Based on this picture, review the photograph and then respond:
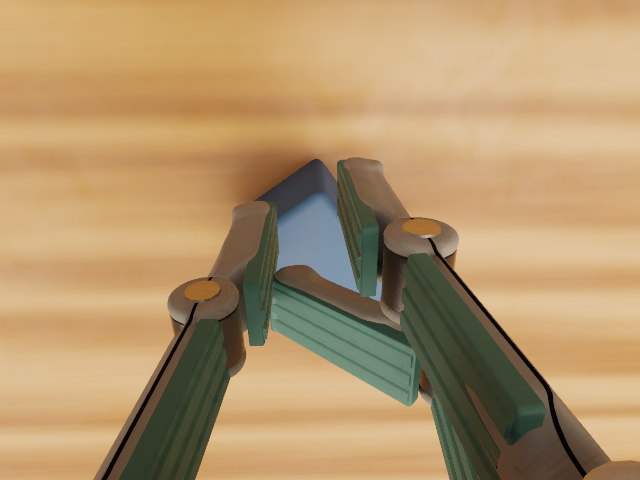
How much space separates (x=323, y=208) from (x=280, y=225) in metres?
0.02

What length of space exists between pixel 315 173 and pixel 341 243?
35 millimetres

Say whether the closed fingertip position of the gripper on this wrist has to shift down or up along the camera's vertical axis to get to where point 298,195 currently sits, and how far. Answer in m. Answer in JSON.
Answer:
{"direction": "up", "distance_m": 0.022}

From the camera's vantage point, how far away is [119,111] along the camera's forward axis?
206mm

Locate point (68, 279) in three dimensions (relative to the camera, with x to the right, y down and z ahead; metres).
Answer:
(-0.137, 0.022, 0.245)

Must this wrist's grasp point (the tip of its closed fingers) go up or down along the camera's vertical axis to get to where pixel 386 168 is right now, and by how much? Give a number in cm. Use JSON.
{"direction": "up", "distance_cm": 3.9}

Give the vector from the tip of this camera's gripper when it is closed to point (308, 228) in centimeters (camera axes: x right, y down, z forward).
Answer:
(-0.1, -0.8, 5.1)

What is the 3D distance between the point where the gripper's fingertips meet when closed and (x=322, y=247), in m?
0.06

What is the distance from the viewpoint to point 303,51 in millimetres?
197

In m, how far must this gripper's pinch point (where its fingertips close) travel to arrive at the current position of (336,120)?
0.10

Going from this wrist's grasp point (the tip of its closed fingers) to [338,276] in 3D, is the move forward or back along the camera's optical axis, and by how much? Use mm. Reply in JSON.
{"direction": "forward", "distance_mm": 62}

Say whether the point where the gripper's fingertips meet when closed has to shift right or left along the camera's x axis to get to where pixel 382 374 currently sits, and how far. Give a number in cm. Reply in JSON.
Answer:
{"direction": "right", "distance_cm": 1.8}

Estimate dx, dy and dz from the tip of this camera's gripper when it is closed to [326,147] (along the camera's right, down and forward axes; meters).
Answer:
(0.006, -0.048, 0.087)

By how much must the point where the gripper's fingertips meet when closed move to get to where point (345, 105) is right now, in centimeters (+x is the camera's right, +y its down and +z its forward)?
(1.5, -6.6, 7.8)

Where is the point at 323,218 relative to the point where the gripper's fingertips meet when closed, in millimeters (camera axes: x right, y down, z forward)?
(5, -12, 49)

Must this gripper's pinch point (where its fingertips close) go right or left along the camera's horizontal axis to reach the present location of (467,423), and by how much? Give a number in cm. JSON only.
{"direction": "right", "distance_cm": 2.5}

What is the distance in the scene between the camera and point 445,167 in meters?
0.22

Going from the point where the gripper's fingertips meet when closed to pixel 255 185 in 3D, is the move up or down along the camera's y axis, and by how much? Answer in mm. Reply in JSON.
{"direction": "up", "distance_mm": 31}

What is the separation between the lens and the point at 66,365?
273 millimetres

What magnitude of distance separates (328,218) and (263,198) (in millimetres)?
49
